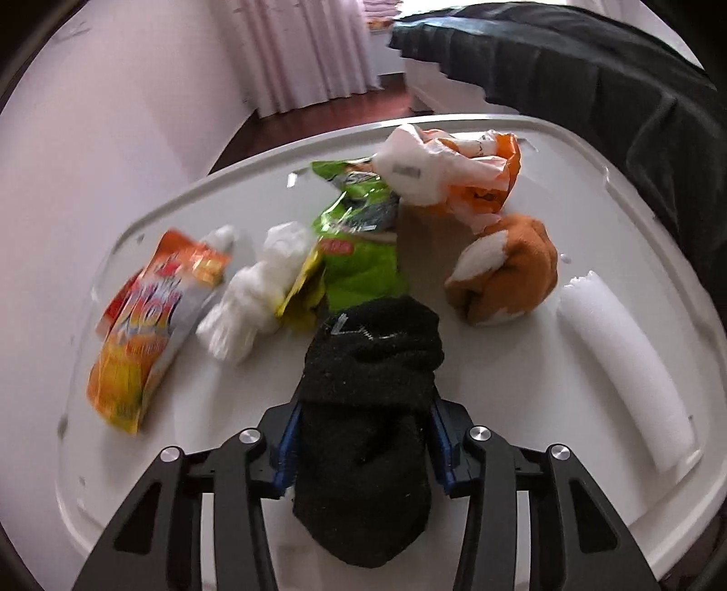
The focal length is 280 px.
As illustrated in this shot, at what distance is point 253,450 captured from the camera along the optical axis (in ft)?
0.23

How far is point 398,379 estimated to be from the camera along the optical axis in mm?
85

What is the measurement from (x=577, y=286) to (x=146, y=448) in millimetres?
272

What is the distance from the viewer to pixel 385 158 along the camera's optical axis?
0.356ft

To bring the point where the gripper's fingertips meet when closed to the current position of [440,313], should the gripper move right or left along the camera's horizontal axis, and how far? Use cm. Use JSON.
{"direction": "right", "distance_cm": 3.7}

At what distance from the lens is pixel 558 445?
0.06 metres

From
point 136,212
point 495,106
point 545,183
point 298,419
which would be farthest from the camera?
point 136,212

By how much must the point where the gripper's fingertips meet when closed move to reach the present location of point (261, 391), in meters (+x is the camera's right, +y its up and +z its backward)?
(-0.055, -0.002, -0.003)

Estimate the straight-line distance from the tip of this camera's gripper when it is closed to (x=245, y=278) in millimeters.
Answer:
83

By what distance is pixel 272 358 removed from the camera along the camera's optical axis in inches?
5.58

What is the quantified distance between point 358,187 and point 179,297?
0.12 metres

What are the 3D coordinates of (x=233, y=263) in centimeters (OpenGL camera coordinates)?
(-9.7, 3.8, -18.6)

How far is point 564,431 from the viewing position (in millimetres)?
95

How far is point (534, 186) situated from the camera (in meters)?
0.18

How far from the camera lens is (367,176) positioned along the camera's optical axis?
139 millimetres

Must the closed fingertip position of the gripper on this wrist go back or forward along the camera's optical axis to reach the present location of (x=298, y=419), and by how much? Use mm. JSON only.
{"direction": "back", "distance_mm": 41}

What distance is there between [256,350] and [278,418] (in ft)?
0.23

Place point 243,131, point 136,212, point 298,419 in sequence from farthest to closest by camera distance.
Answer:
point 243,131
point 136,212
point 298,419

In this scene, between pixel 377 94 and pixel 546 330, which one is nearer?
pixel 546 330

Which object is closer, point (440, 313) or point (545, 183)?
point (440, 313)

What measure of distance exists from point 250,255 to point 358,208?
0.10 metres

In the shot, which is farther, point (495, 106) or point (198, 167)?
point (198, 167)

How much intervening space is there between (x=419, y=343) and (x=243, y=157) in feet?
5.18

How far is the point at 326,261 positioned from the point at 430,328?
0.05 meters

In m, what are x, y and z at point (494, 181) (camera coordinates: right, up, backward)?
(0.056, 0.059, -0.104)

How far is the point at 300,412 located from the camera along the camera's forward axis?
0.296ft

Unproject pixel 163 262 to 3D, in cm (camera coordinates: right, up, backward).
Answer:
(-13.9, 3.6, -15.2)
